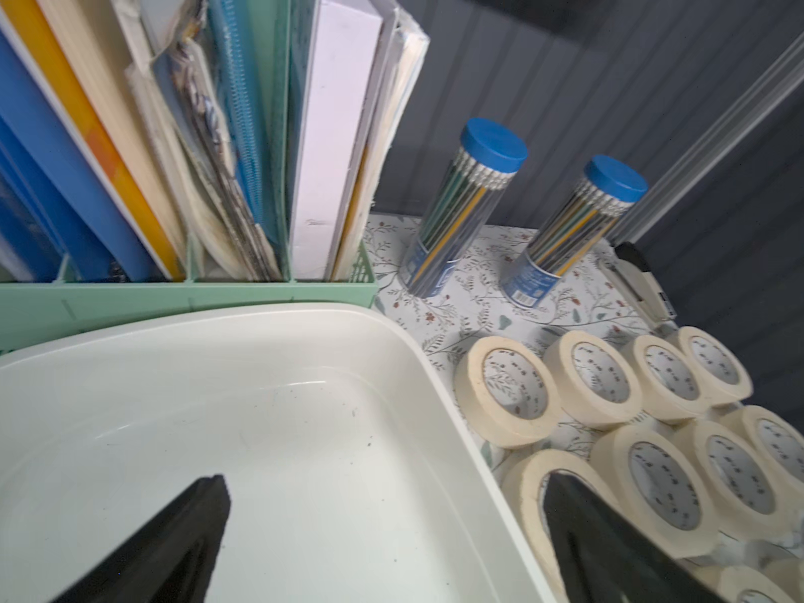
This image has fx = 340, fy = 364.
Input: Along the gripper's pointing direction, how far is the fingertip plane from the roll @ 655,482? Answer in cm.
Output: That'd be 19.0 cm.
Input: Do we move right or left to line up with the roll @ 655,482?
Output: From what I can see, right.
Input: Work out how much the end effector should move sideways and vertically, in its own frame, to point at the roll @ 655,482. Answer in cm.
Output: The gripper should go 30.8 cm right and 25.4 cm down.
